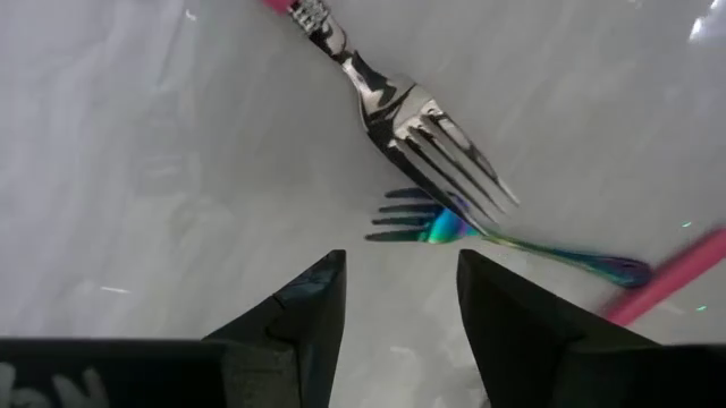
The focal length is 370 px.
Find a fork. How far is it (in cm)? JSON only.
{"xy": [422, 141], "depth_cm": 13.6}
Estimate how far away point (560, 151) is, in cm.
15.6
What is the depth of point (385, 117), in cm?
12.8
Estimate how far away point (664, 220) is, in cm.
19.3
